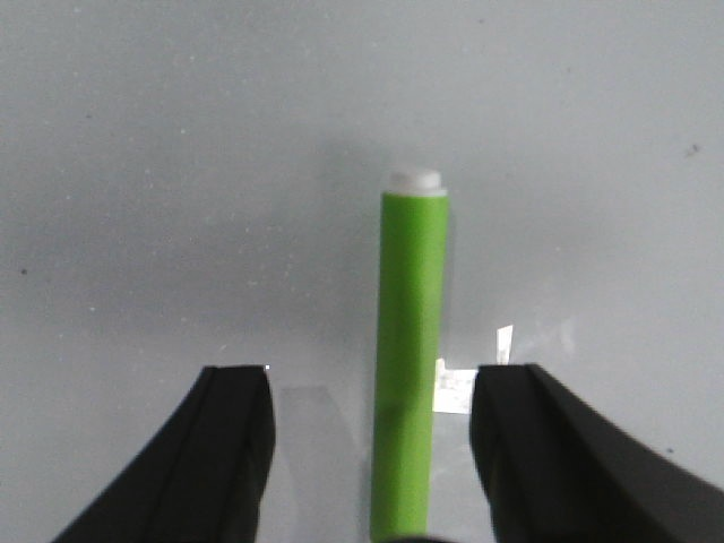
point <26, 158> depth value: 14.3 cm
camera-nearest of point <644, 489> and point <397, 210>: point <644, 489>
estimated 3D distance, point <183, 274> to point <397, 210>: 6.0 cm
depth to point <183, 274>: 14.9 cm
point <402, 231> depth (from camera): 13.3 cm
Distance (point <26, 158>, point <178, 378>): 6.9 cm
